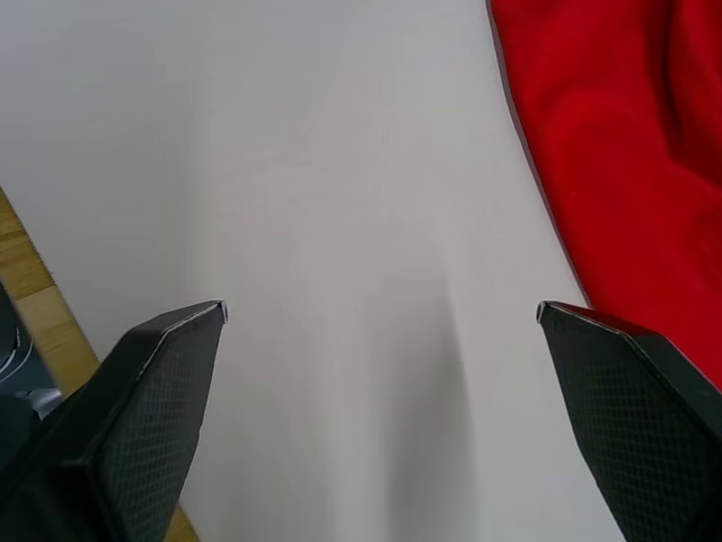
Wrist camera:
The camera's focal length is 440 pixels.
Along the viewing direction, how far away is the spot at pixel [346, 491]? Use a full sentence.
Measured from the camera, the spot at pixel [346, 491] is 112 millimeters away.

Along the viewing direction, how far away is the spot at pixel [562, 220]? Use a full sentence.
Measured from the camera, the spot at pixel [562, 220] is 179 millimeters away.

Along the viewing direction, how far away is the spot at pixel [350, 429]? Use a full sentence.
Measured from the camera, the spot at pixel [350, 429] is 117 millimeters away.

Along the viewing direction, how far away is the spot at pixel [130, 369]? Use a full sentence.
Measured from the camera, the spot at pixel [130, 369] is 63 millimeters away.

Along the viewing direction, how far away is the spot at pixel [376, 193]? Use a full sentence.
Measured from the camera, the spot at pixel [376, 193] is 145 millimeters away.

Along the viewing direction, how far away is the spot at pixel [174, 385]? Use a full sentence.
Measured from the camera, the spot at pixel [174, 385] is 73 millimeters away.

